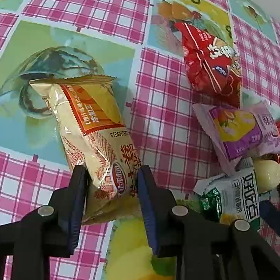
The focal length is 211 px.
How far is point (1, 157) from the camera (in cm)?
13.6
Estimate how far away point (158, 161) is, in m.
0.161
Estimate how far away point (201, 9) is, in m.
0.226
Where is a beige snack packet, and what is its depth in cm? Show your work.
Location: (97, 136)
Edges: (65, 153), (128, 134)
Apparent span = √((128 - 65)² + (153 - 134)²) = 66 px
Physical span ≈ 3.7 cm
Distance = focal length · physical span / apparent span = 211 · 3.7 / 66 = 11.8 cm
